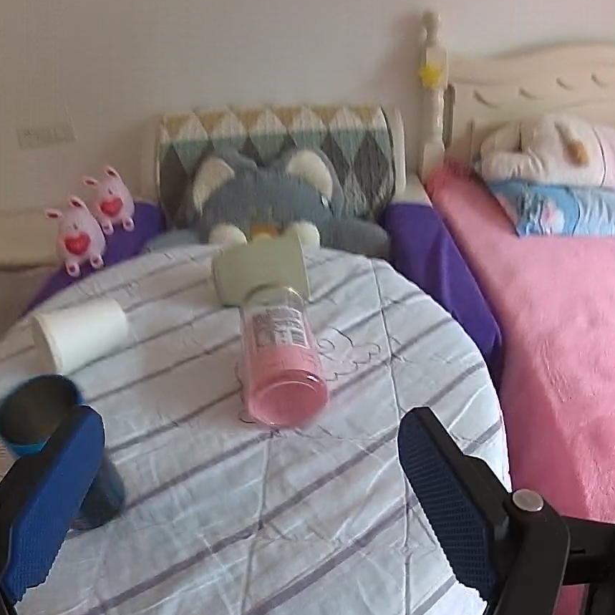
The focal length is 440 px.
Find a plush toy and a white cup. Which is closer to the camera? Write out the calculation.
Plush toy: pixel (235, 202), depth ~ 108.6 cm
White cup: pixel (80, 335), depth ~ 42.1 cm
Comparison: 42.1 < 108.6
Answer: white cup
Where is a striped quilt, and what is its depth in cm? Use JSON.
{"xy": [271, 583], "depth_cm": 24.6}
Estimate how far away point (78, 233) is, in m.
0.911
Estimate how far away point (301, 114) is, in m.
1.187
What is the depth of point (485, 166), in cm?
106.8
